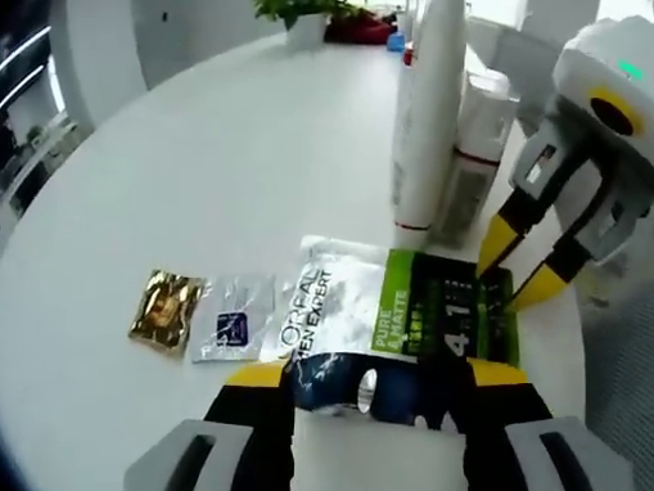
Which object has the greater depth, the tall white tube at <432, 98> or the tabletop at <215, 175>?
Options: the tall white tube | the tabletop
the tabletop
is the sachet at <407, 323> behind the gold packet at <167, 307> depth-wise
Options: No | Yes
No
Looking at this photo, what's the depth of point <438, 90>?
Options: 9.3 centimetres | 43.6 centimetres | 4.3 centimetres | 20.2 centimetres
9.3 centimetres
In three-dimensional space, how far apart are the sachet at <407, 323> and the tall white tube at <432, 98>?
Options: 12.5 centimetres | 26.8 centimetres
12.5 centimetres
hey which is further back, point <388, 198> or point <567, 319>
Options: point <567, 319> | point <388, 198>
point <388, 198>
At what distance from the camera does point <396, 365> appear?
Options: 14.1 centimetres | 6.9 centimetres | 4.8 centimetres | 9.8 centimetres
14.1 centimetres
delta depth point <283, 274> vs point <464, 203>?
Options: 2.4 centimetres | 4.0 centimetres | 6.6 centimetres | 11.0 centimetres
4.0 centimetres
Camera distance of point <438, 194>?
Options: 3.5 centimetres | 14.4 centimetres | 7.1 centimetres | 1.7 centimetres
14.4 centimetres
